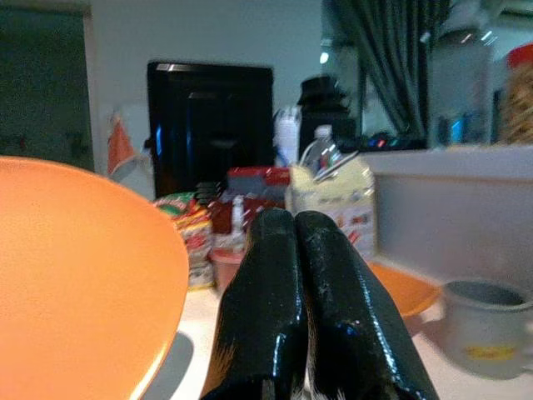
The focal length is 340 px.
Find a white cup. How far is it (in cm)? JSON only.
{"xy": [487, 312], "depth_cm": 34.3}
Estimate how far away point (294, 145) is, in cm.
83.6
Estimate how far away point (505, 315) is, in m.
0.338
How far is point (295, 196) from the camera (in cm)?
59.0
